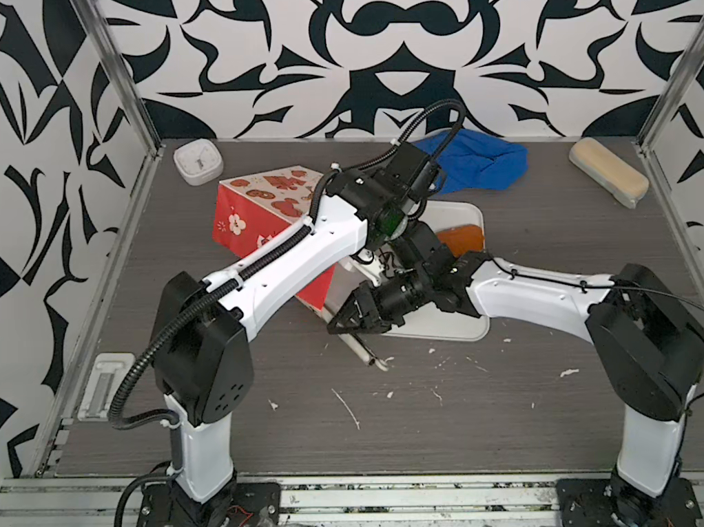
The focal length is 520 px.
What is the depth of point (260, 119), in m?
1.23
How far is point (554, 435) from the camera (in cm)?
82.0
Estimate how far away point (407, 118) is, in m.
1.23
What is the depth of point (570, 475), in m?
0.78
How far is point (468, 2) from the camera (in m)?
1.02
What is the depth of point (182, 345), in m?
0.50
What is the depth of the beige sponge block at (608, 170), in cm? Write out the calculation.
Edge pixels: (571, 144), (644, 197)
True size ≈ 18.8 cm
Apparent size = √((644 − 571)² + (197 − 144)²) = 90 px
Depth = focal length × true size ÷ apparent size = 520 × 18.8 ÷ 90 = 108.6 cm
